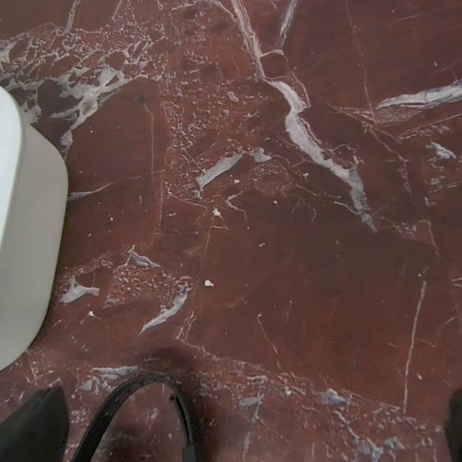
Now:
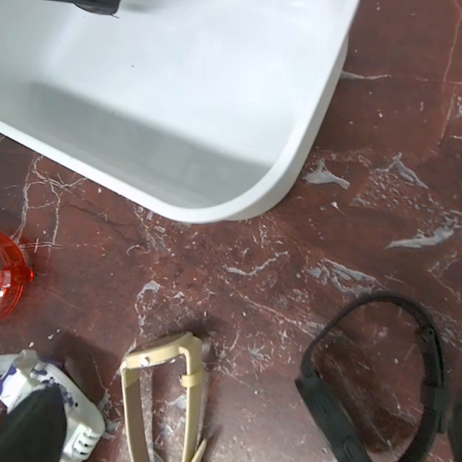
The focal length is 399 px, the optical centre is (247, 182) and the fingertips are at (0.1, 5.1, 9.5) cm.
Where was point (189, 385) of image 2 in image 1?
out of view
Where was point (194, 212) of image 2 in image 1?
out of view
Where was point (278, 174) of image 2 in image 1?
out of view
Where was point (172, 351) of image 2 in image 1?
out of view
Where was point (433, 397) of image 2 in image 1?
[186, 460]
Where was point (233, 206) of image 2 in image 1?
out of view
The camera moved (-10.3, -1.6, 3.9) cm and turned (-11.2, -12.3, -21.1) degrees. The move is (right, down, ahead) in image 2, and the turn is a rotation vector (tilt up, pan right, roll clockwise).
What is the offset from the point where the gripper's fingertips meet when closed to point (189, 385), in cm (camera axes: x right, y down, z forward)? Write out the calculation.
Match in image 1: out of view, so can't triangulate
Depth by eye ≈ 20.4 cm
Right of the camera ≈ -3.0 cm
Down from the camera ≈ 9.7 cm
Offset = (right, down, depth) - fingertips = (-3.0, 9.7, 20.4) - (0.1, 5.1, 9.5) = (-3.1, 4.6, 10.9) cm
Between the fingers? no
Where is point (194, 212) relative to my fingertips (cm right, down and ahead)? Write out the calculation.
Match in image 1: out of view, so can't triangulate
Depth by eye ≈ 17.7 cm
Right of the camera = (x - centre x) * depth / focal length = (194 - 247) * 17.7 / 399 = -2.4 cm
Down from the camera = (y - centre y) * depth / focal length = (212 - 182) * 17.7 / 399 = 1.3 cm
Offset = (right, down, depth) - fingertips = (-2.4, 1.3, 17.7) - (0.1, 5.1, 9.5) = (-2.5, -3.8, 8.2) cm
Between the fingers? no
